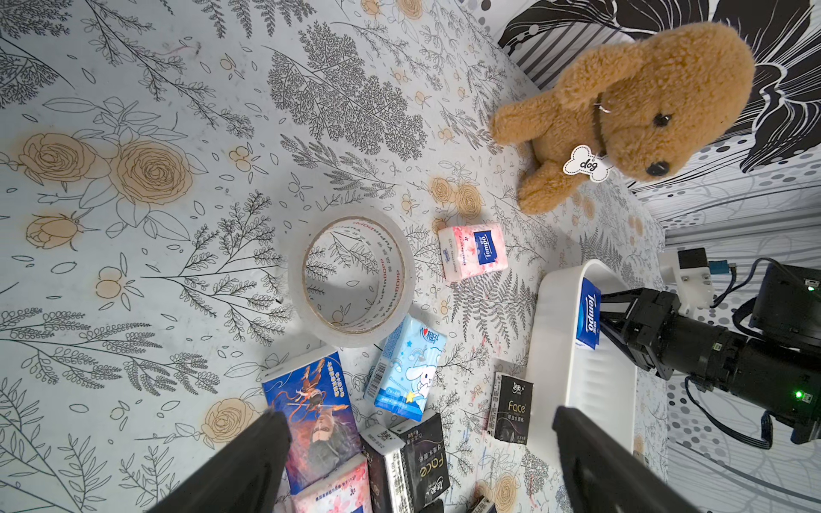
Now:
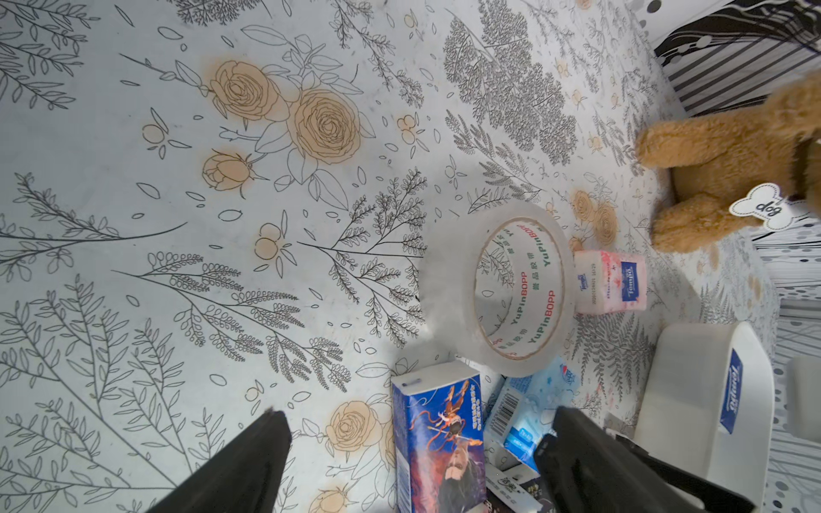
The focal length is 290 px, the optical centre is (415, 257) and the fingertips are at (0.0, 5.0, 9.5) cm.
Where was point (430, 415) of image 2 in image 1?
[288, 394]
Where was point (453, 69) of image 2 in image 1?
[282, 97]
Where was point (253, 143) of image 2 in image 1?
[76, 201]
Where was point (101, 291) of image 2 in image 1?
out of view
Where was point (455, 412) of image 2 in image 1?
[313, 387]
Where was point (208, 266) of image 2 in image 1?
[48, 315]
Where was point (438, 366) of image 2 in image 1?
[308, 353]
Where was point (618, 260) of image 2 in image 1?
[471, 231]
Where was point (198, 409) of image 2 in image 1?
[62, 436]
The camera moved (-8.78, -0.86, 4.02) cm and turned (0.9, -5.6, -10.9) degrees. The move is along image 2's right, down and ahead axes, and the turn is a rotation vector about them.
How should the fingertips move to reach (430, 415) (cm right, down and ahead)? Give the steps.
Same point in image 1: (288, 394)
Lens distortion: small
Corrected for the turn = (288, 394) rotated by (-0.9, 5.6, 10.9) degrees = (297, 371)
Disparity in x = 297 − 430 = -133 px
Pixels from centre = 297 − 415 = -118 px
Depth = (focal length × move right − pixels from centre × move ahead) ÷ disparity = (290 × (-8.78) − (-118) × 4.02) ÷ (-133) = (-2546.2 − (-474.36)) ÷ (-133) = -2071.84 ÷ (-133) = 15.6 cm
Right of the camera ≈ 0.8 cm
Down from the camera ≈ 7.9 cm
Offset = (right, down, depth) − fingertips = (0.8, 7.9, 15.6) − (0.0, 5.0, 9.5) = (0.8, 2.9, 6.1) cm
Would closing now pinch that exact spot? no
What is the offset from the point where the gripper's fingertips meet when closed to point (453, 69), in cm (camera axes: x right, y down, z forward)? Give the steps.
Same point in image 1: (282, 97)
Lens distortion: small
Corrected for the turn = (282, 97) rotated by (-0.9, 5.6, 10.9) degrees = (346, 89)
Disparity in x = 346 − 453 = -107 px
Pixels from centre = 346 − 415 = -69 px
Depth = (focal length × move right − pixels from centre × move ahead) ÷ disparity = (290 × (-8.78) − (-69) × 4.02) ÷ (-107) = (-2546.2 − (-277.38)) ÷ (-107) = -2268.82 ÷ (-107) = 21.2 cm
Right of the camera ≈ 2.8 cm
Down from the camera ≈ -12.9 cm
Offset = (right, down, depth) − fingertips = (2.8, -12.9, 21.2) − (0.0, 5.0, 9.5) = (2.8, -17.9, 11.7) cm
Would closing now pinch that exact spot? no
